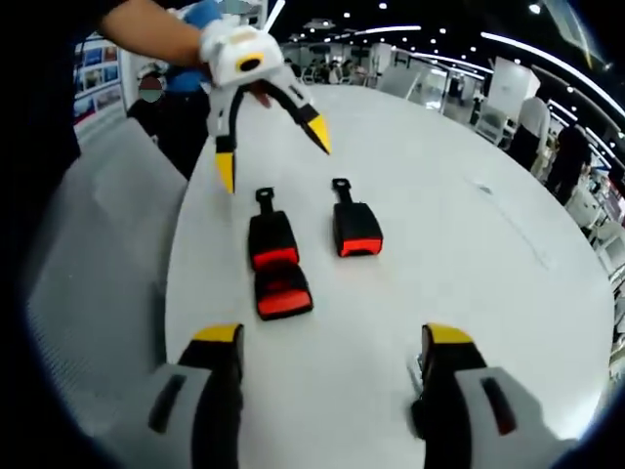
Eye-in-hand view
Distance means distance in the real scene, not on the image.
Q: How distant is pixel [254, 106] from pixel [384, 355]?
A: I get 104.0 cm.
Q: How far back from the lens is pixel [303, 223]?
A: About 27.2 cm from the camera.
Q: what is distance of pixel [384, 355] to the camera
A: Its depth is about 16.3 cm.
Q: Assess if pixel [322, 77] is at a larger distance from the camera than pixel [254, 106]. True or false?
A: True.
